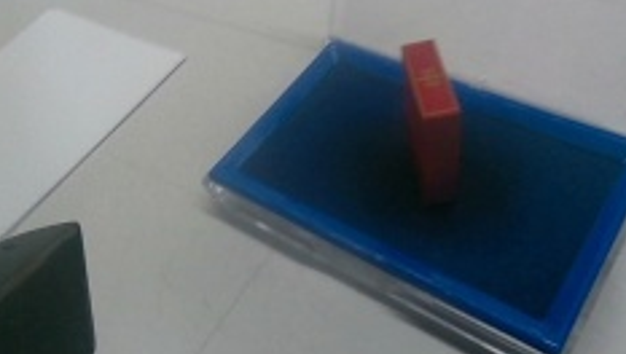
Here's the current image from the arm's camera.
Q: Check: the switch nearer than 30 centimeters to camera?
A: I can't see the switch here.
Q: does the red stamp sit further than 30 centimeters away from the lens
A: no
